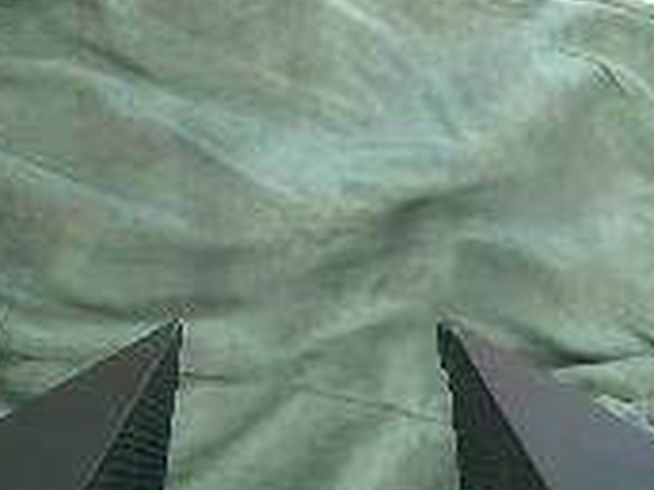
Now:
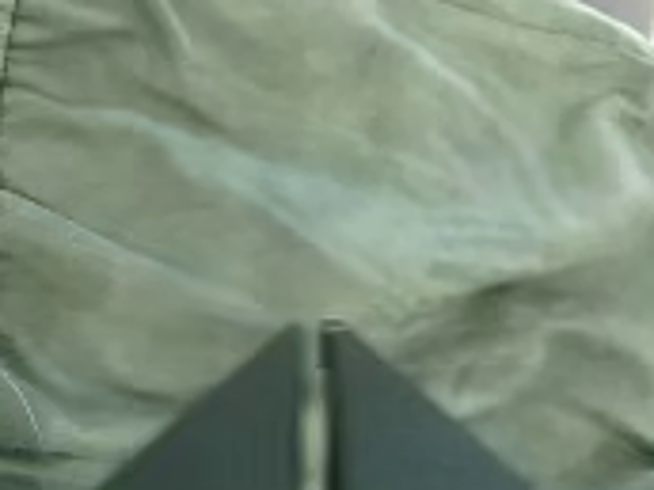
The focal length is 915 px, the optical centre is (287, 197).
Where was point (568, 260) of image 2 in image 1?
[474, 176]
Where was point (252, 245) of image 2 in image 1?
[182, 172]
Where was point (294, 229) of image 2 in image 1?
[219, 158]
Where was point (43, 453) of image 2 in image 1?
[6, 356]
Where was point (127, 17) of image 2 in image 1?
out of view
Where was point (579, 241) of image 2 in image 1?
[484, 159]
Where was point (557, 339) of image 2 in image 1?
[465, 249]
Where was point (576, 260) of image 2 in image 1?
[481, 176]
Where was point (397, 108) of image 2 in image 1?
[308, 48]
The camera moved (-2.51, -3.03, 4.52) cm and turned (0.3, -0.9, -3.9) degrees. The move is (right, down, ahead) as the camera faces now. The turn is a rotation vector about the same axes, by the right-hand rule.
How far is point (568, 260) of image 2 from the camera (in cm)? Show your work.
In image 1: (474, 176)
Lens distortion: small
With the camera's turn undone = (474, 176) rotated by (-0.3, 0.9, 3.9) degrees = (490, 194)
Parallax in x = 490 - 568 = -78 px
Pixels from centre = 490 - 287 = 203 px
Depth = (focal length * move right - pixels from centre * move ahead) / parallax = (915 * (-2.51) - 203 * 4.52) / (-78) = (-2296.65 - 917.56) / (-78) = -3214.21 / (-78) = 41.2 cm
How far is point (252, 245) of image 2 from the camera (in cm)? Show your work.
In image 1: (182, 172)
Lens distortion: small
With the camera's turn undone = (182, 172) rotated by (-0.3, 0.9, 3.9) degrees = (198, 170)
Parallax in y = 170 - 245 = -75 px
Pixels from centre = 170 - 197 = -27 px
Depth = (focal length * move down - pixels from centre * move ahead) / parallax = (915 * (-3.03) - (-27) * 4.52) / (-75) = (-2772.45 - (-122.04)) / (-75) = -2650.41 / (-75) = 35.3 cm
